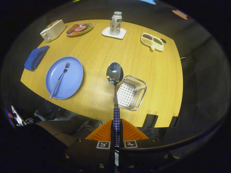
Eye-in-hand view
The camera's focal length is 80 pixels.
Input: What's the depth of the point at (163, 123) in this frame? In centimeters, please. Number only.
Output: 28.5
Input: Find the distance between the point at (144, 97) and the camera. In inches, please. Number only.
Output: 12.3
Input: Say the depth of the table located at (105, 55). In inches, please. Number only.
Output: 13.5
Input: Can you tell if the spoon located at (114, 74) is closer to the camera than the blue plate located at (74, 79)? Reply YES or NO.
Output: YES
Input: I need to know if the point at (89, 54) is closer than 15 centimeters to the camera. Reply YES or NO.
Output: NO
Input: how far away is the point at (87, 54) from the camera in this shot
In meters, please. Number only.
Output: 0.338
